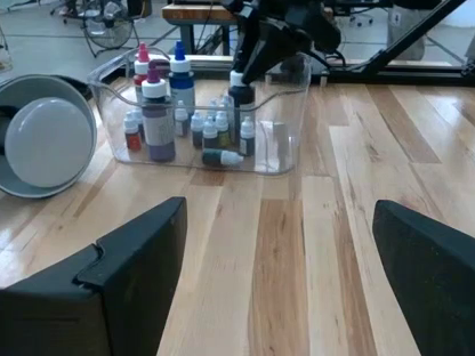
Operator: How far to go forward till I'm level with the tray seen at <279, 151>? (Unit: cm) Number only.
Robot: 30.6
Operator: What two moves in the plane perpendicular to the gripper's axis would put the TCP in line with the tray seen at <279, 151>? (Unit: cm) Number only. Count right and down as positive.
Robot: 1.7, 8.8
